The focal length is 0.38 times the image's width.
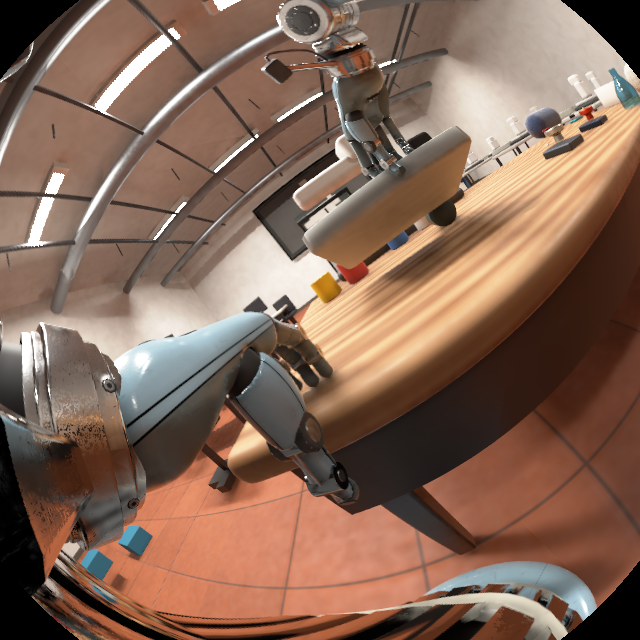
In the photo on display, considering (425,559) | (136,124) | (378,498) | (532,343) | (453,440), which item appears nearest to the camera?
(532,343)

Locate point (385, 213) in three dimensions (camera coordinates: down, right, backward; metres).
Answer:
(-0.170, 0.105, -0.351)

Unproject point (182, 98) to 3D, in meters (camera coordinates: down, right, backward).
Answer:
(-3.773, -2.342, -2.369)

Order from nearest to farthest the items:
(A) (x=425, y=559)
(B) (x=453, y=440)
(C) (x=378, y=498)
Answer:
(B) (x=453, y=440), (C) (x=378, y=498), (A) (x=425, y=559)

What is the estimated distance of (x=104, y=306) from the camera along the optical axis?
566.0 centimetres

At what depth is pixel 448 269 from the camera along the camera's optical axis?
0.264 metres

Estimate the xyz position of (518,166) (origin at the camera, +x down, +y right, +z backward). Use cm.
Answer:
(-54.0, 69.9, -51.8)

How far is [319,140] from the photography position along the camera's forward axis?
7.026 metres

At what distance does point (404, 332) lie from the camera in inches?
8.38

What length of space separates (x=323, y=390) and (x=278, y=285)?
35.293ft

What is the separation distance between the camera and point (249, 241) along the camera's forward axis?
1026.1 cm

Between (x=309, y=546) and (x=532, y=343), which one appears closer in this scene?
(x=532, y=343)

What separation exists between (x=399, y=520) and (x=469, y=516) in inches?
10.74

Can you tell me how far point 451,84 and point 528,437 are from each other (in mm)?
11536

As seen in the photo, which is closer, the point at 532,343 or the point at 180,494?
the point at 532,343

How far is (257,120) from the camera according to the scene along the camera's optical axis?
499.4 centimetres

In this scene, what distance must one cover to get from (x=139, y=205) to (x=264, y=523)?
6770 millimetres

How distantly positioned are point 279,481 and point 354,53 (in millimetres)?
1815

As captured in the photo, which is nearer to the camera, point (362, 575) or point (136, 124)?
point (362, 575)

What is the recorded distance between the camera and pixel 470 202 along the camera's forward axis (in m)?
0.552

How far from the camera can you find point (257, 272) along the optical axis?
10604 millimetres

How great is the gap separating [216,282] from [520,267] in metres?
12.018

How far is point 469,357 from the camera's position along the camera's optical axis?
0.162 metres
